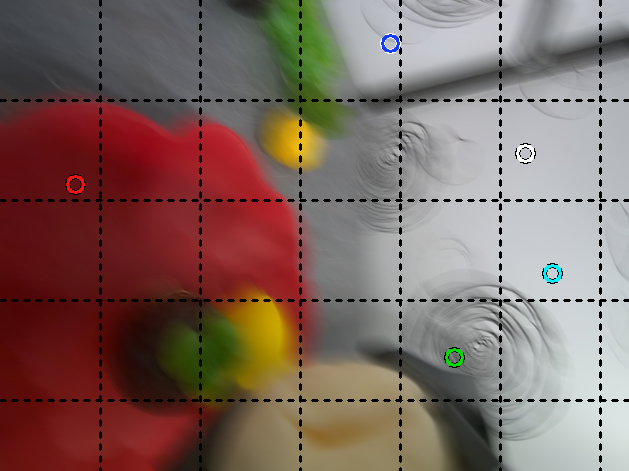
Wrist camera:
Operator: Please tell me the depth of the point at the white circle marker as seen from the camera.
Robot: 630 mm
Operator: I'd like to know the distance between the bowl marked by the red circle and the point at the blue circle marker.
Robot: 719 mm
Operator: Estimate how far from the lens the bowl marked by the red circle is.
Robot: 130 mm
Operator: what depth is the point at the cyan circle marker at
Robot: 565 mm
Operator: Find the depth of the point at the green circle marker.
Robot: 617 mm
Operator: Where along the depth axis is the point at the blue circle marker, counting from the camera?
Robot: 647 mm
